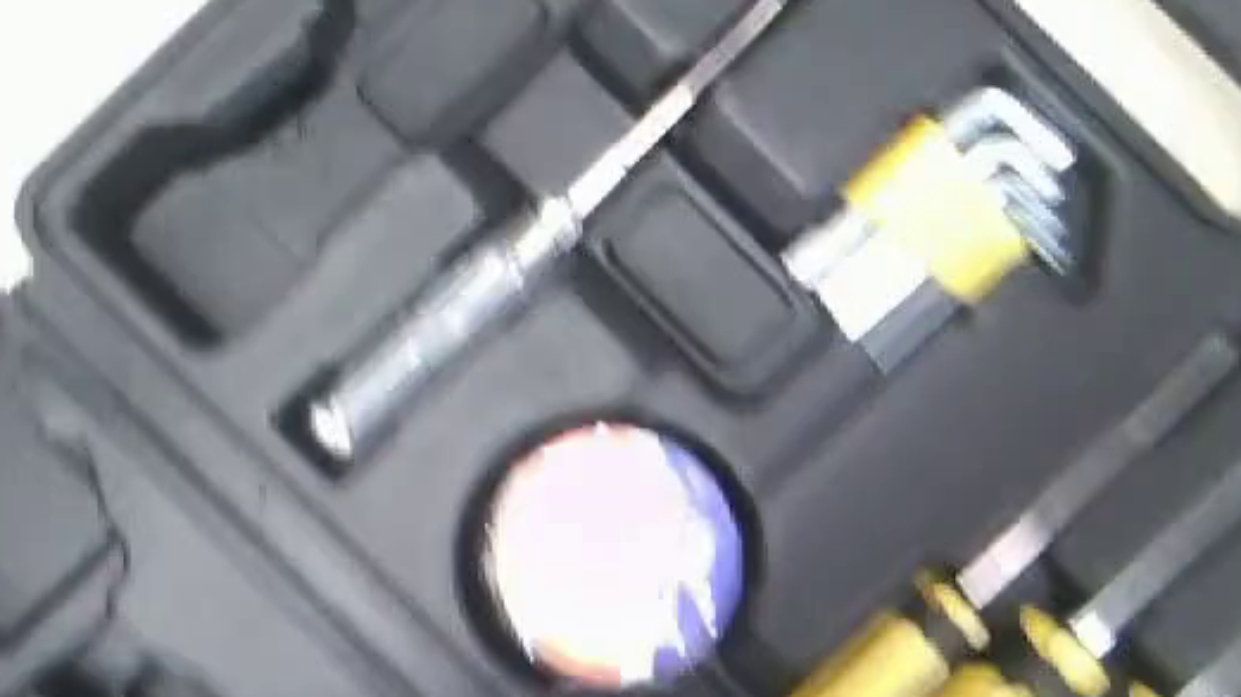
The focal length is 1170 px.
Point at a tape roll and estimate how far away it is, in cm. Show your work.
Location: (612, 550)
Endpoints: (476, 555), (745, 555)
Apparent span = 745 - 476 = 269 px
True span ~ 5.5 cm
Depth = focal length * true span / apparent span = 1170 * 5.5 / 269 = 23.9 cm
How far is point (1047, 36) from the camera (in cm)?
23.9
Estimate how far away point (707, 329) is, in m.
0.255
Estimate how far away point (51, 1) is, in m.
0.271
